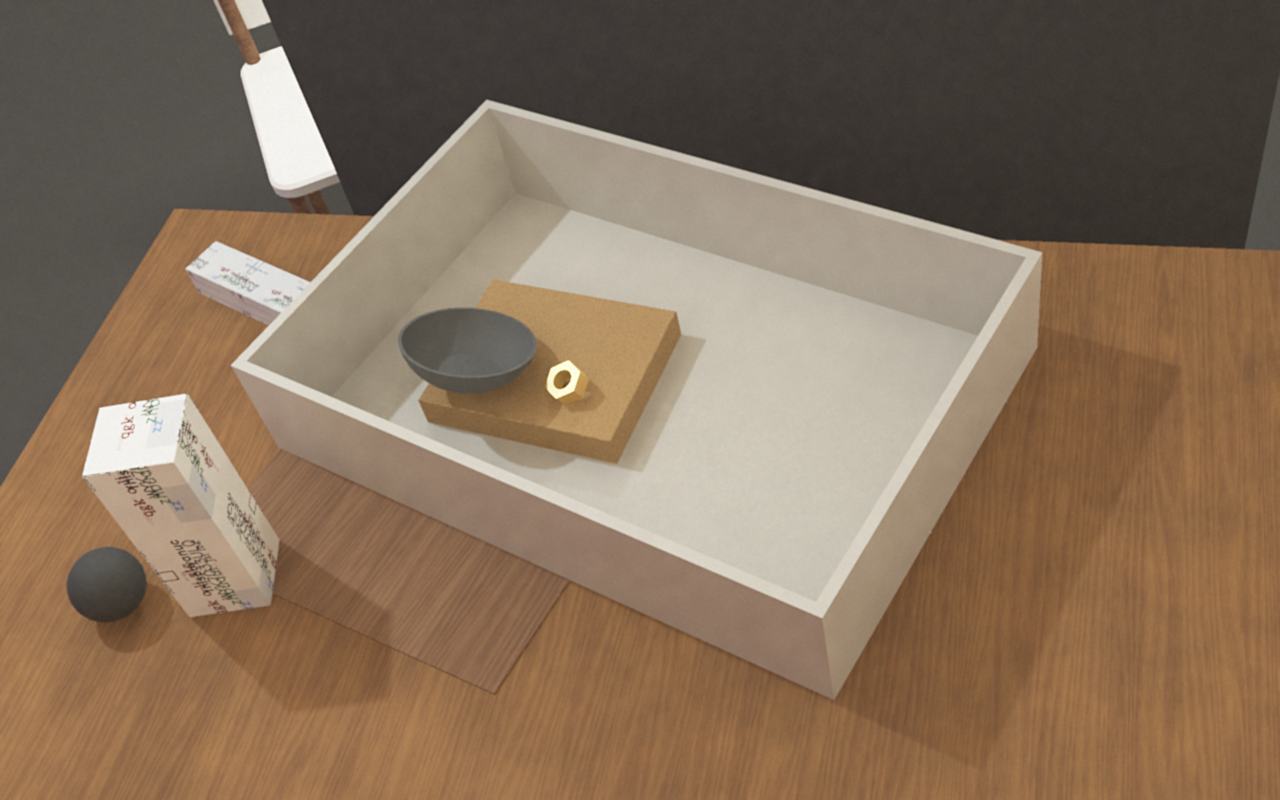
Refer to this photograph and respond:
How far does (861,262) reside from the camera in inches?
52.64

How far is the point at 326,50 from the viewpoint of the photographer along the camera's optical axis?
1.87 m

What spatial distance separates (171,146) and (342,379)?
2.12 meters

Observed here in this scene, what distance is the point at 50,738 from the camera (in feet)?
4.00

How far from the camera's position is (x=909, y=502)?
111.7 centimetres

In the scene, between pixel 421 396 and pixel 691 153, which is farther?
pixel 691 153

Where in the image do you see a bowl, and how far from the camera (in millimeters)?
[467, 349], 1367 millimeters

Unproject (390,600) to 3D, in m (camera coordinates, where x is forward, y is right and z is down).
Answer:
(1.247, -0.217, 0.174)

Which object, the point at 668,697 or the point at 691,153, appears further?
the point at 691,153

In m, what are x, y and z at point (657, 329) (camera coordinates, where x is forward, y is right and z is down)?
(1.351, 0.016, -0.066)

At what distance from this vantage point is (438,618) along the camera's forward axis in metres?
1.23

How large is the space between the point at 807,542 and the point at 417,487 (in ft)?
1.13

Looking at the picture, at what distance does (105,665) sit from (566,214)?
64.2 cm

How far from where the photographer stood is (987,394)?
3.973 ft

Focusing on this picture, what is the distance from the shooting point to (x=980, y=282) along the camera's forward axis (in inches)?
49.96

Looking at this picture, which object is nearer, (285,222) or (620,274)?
(620,274)

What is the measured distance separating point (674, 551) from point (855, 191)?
2.910ft

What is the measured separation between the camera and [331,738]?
46.07 inches
